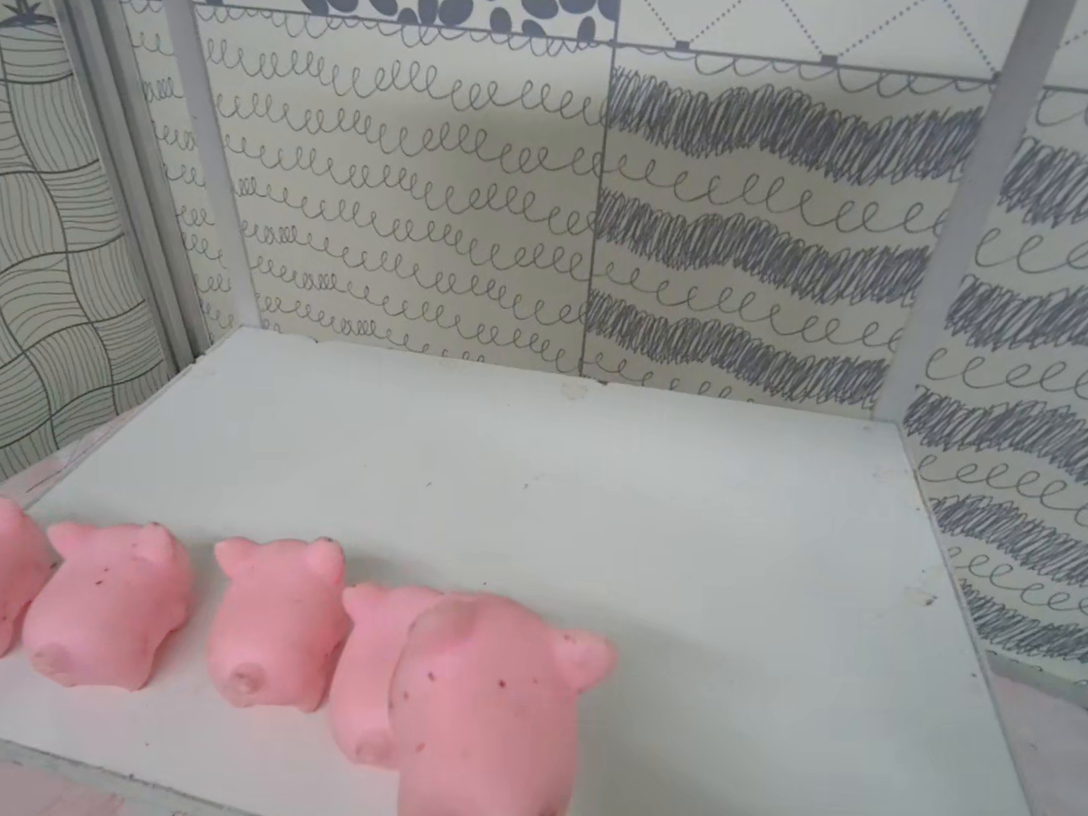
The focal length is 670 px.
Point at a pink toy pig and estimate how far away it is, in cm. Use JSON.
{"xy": [113, 602], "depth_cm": 15.9}
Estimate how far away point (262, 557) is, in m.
0.166
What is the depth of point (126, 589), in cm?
16.2
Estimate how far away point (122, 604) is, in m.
0.160
